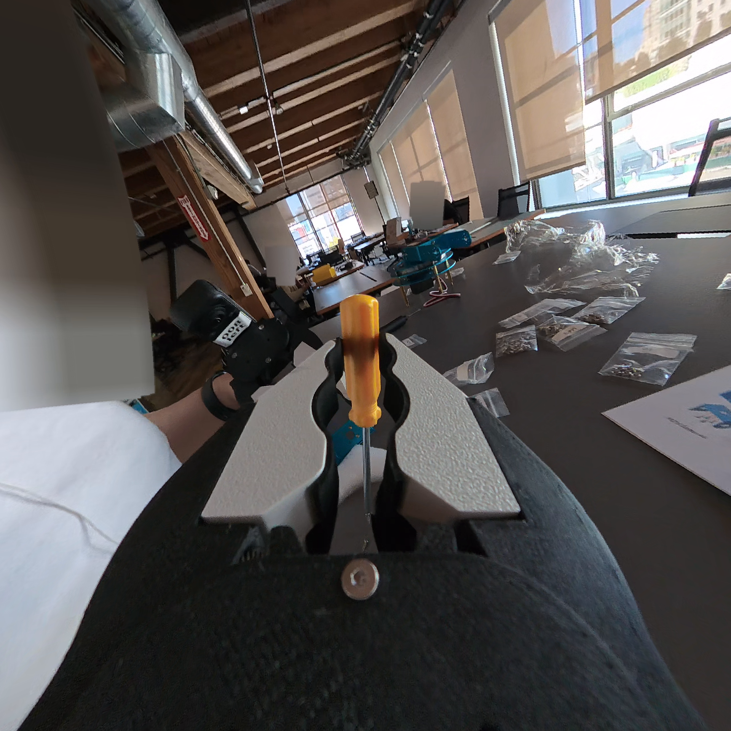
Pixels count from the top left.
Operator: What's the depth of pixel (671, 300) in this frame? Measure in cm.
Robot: 29.2 cm.
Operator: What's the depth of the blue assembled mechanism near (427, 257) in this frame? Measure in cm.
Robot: 48.7 cm.
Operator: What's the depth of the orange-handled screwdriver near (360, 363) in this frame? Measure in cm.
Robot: 14.4 cm.
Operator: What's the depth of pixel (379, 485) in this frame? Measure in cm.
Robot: 23.3 cm.
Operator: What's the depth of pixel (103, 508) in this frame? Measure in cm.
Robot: 21.0 cm.
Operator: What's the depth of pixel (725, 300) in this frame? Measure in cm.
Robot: 26.5 cm.
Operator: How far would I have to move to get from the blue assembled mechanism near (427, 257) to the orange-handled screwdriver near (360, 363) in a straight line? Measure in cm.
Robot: 39.6 cm.
